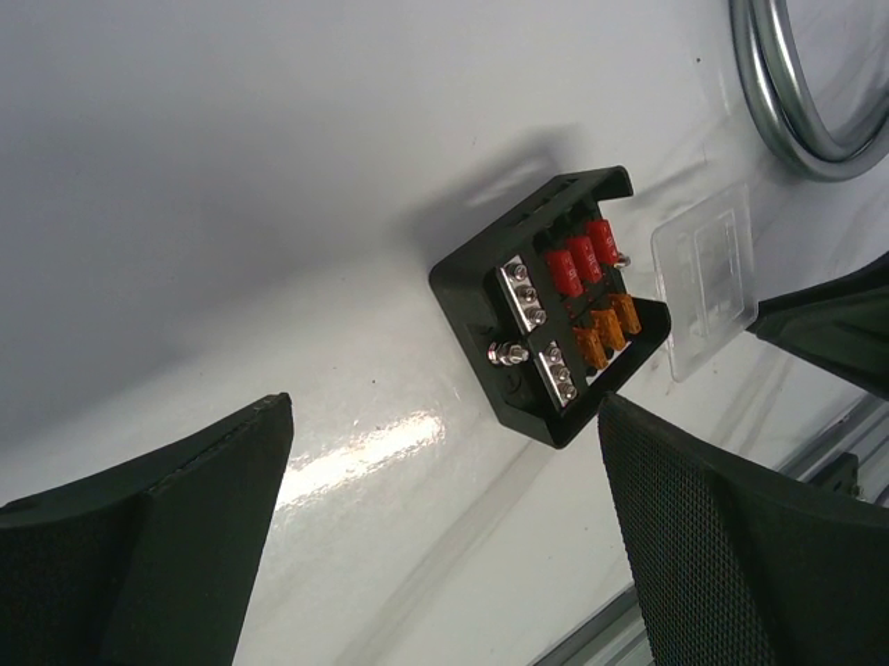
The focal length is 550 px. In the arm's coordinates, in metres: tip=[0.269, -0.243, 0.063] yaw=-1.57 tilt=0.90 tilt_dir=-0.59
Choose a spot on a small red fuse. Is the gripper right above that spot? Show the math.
Small red fuse: at (560, 262)
Spot straight below the gripper: (336, 363)
Offset right in the picture ≈ 0.078 m
Offset up in the picture ≈ 0.036 m
Picture right, in the arm's axes = (cos(yaw), sin(yaw)) = (cos(-1.57), sin(-1.57)) = (0.001, -1.000)
Picture up, in the arm's axes = (-sin(yaw), cos(yaw)) = (1.000, 0.001)
Move = offset right · picture right + offset up · picture up = 0.078 · (0.001, -1.000) + 0.036 · (1.000, 0.001) = (0.036, -0.078) m
Goal = tip + move = (0.269, -0.243) + (0.036, -0.078) = (0.305, -0.321) m
Distance to move = √(0.036² + (-0.078)²) = 0.086 m
Lined up (within 0.02 m)? 0.086 ≥ 0.02, so no
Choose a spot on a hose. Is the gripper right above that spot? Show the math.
Hose: at (792, 128)
Spot straight below the gripper: (336, 363)
Offset right in the picture ≈ 0.293 m
Offset up in the picture ≈ 0.113 m
Picture right, in the arm's axes = (cos(yaw), sin(yaw)) = (cos(-1.57), sin(-1.57)) = (0.001, -1.000)
Picture up, in the arm's axes = (-sin(yaw), cos(yaw)) = (1.000, 0.001)
Move = offset right · picture right + offset up · picture up = 0.293 · (0.001, -1.000) + 0.113 · (1.000, 0.001) = (0.113, -0.293) m
Goal = tip + move = (0.269, -0.243) + (0.113, -0.293) = (0.382, -0.536) m
Distance to move = √(0.113² + (-0.293)²) = 0.314 m
Lined up (within 0.02 m)? 0.314 ≥ 0.02, so no
